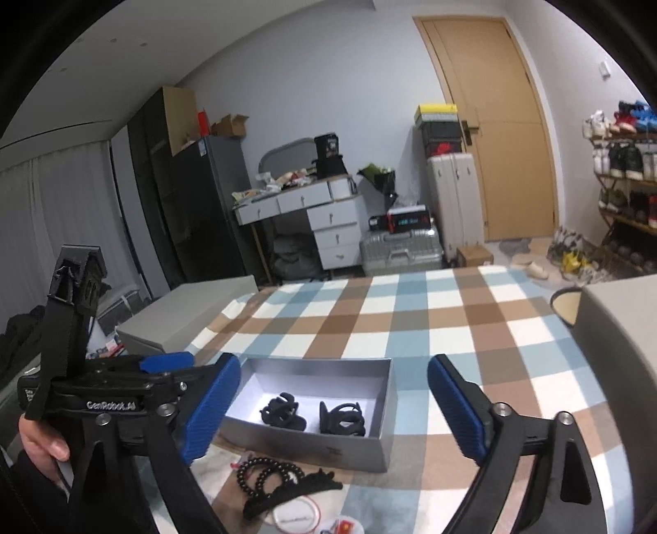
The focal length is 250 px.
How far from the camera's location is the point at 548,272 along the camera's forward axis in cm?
111.6

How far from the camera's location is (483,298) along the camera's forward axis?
1.310 ft

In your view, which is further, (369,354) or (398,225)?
(398,225)

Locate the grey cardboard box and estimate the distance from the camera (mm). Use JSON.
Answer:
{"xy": [311, 443], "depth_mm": 184}

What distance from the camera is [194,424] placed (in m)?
0.065

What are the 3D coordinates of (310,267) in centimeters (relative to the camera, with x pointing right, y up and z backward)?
(-19.2, 14.2, -194.8)

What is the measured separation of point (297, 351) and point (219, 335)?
0.223 meters

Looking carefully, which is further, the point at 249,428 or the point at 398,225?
the point at 398,225

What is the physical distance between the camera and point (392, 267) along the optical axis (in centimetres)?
142.7

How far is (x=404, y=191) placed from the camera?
1870 mm

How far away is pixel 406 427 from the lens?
0.729ft

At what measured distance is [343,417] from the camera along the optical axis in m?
0.219

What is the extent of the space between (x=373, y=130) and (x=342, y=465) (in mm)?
2085

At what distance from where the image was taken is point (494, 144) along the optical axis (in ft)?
4.858

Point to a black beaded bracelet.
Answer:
(267, 472)

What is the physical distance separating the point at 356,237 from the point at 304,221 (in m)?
0.669

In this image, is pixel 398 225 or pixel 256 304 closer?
pixel 256 304

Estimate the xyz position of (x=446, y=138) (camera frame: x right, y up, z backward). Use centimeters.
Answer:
(70.4, 93.4, -129.7)

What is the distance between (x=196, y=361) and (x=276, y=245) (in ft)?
5.549
